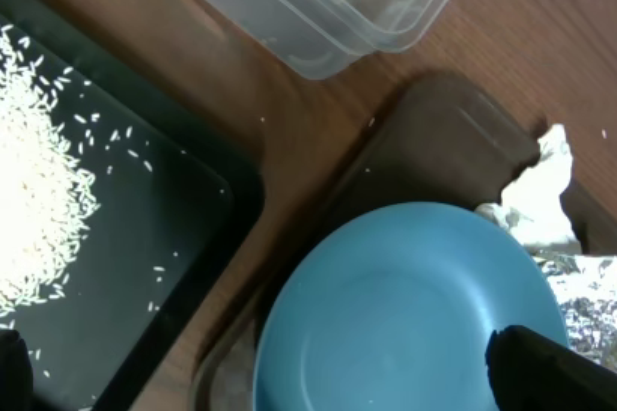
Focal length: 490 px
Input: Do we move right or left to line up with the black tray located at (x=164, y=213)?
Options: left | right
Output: left
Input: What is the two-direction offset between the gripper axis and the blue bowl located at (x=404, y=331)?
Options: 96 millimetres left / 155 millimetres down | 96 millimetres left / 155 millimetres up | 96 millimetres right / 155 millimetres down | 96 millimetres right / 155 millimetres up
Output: 96 millimetres right / 155 millimetres down
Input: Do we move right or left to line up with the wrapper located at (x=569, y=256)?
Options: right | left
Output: right
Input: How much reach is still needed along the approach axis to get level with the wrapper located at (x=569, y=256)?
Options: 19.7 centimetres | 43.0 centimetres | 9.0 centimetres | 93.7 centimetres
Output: 19.7 centimetres
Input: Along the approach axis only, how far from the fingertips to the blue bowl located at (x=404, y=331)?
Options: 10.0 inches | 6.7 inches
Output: 6.7 inches
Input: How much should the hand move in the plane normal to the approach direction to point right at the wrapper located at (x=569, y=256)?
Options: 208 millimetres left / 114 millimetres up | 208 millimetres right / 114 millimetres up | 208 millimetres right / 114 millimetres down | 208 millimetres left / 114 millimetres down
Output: 208 millimetres right / 114 millimetres down
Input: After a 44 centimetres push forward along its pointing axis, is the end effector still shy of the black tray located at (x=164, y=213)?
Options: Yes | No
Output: No
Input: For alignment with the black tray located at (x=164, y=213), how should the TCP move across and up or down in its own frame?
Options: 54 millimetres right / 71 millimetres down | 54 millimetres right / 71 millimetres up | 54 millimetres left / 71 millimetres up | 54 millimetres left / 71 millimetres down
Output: 54 millimetres left / 71 millimetres down
